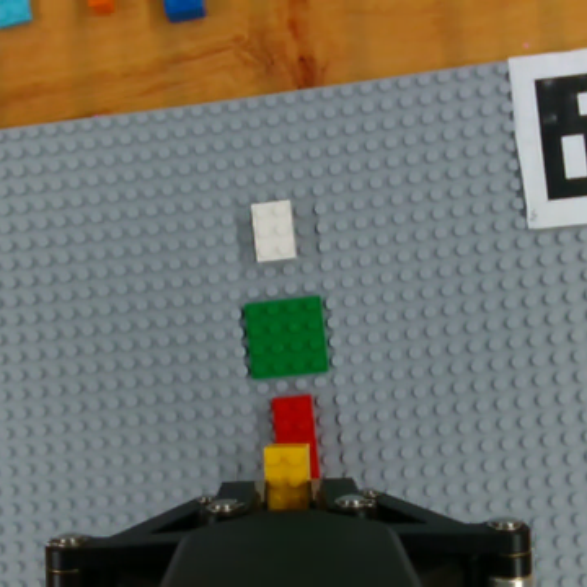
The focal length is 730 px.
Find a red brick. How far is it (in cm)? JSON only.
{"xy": [292, 419], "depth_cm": 29.3}
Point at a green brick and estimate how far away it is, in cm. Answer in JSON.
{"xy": [287, 339], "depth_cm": 30.0}
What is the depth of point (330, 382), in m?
0.302
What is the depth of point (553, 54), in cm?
30.0
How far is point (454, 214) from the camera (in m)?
0.300
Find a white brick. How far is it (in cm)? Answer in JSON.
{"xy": [273, 232], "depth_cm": 29.8}
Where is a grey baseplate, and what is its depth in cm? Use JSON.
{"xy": [59, 375], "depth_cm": 31.1}
